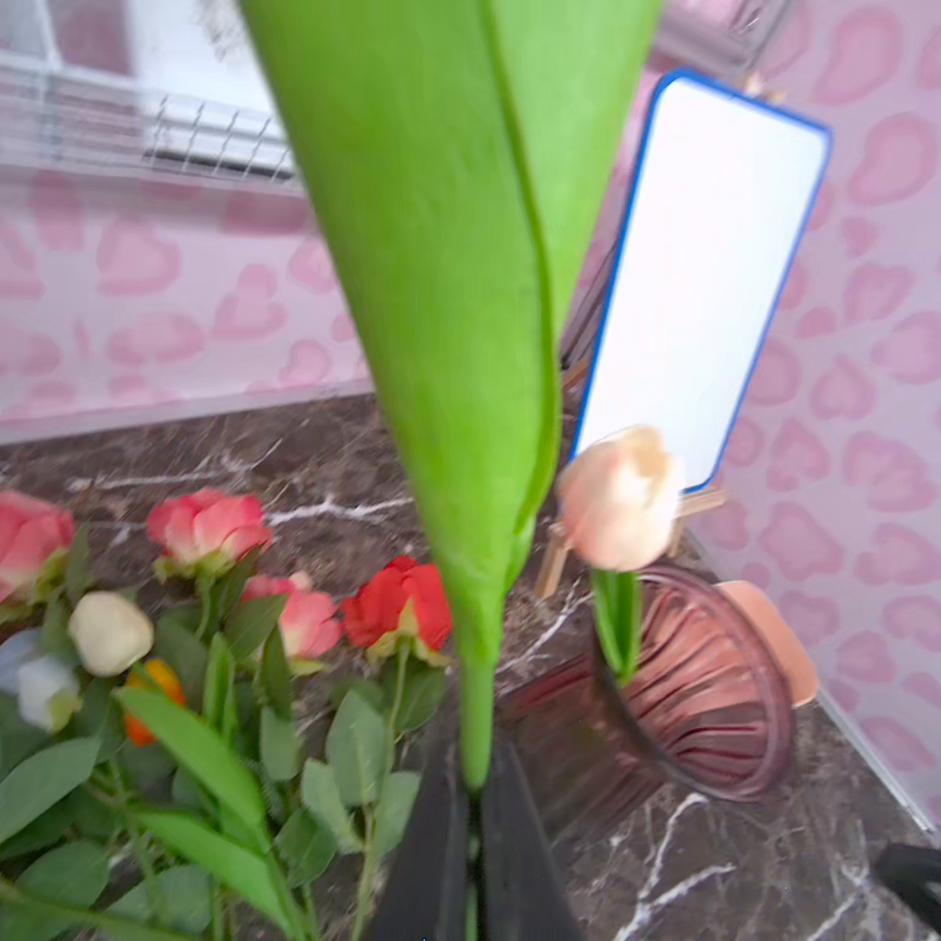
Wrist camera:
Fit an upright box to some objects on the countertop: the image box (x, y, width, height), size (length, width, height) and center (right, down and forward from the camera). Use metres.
pink flower: [147, 489, 126, 88], [0.079, 0.043, 0.065], [-0.187, 0.050, 0.377] m

